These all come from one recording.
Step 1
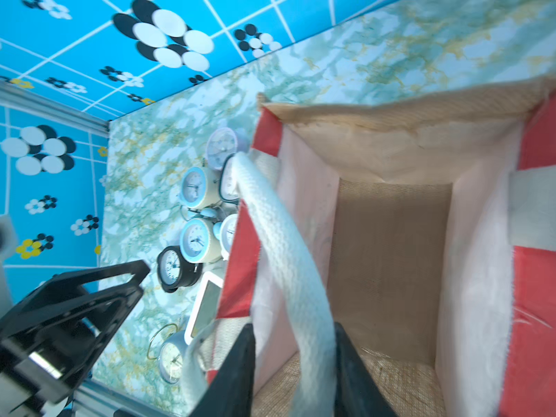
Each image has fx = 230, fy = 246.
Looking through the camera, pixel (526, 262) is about 4.5 in away.
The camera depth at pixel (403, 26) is 14.1 in.
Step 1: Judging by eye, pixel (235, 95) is 19.4 in from the camera.
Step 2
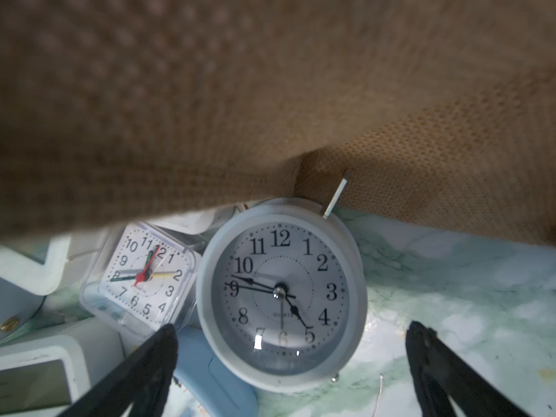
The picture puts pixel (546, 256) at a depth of 5.1 in.
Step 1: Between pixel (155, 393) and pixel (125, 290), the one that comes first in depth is pixel (125, 290).
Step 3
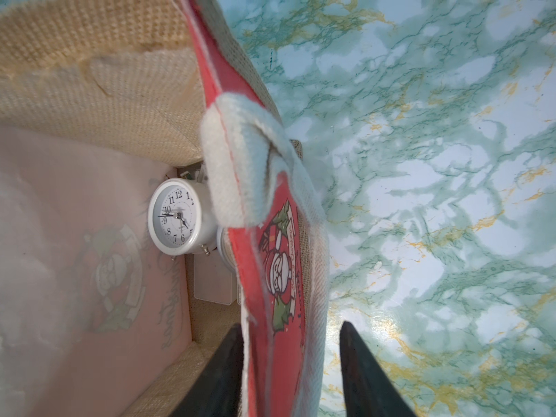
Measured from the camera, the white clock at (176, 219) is 10.4 in away.
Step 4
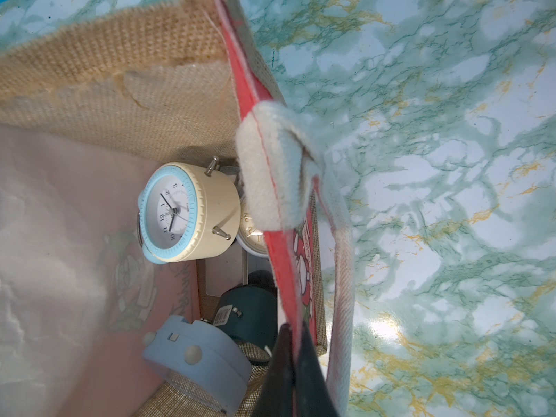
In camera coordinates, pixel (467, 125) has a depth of 10.7 in.
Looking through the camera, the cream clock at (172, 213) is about 7.8 in away.
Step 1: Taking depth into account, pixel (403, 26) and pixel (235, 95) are 12.5 in apart.
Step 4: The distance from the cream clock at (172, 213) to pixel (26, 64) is 4.8 in.
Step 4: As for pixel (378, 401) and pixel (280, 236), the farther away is pixel (378, 401).
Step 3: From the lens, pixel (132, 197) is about 9.6 in away.
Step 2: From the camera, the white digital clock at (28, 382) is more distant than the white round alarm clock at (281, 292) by 1.6 in.
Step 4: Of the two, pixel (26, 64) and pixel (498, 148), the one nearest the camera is pixel (26, 64).
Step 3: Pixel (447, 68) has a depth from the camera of 10.6 in.
